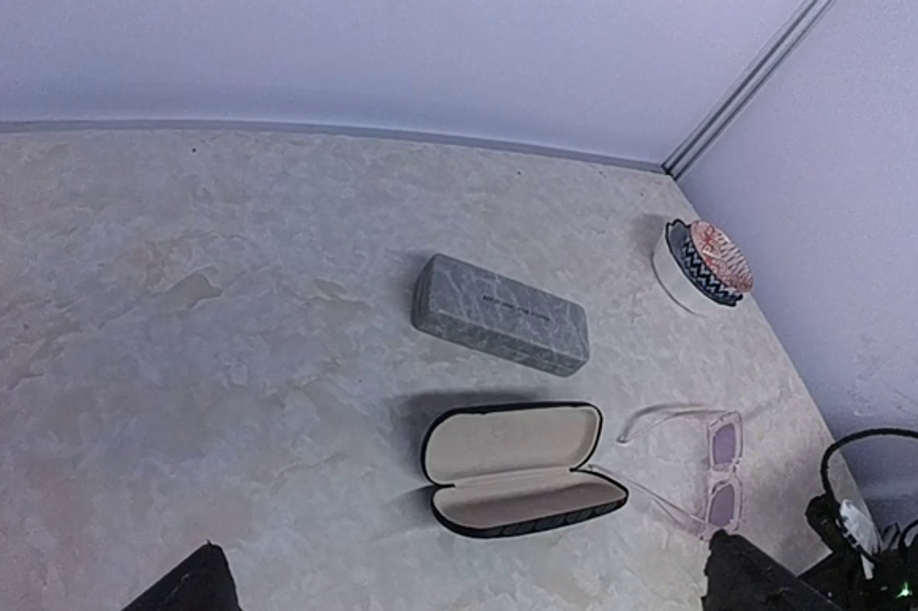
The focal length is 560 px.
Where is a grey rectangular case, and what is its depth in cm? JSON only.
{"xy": [468, 305], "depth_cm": 46.3}
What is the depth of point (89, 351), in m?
0.33
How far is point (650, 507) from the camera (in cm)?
46.5
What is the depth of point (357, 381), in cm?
41.5
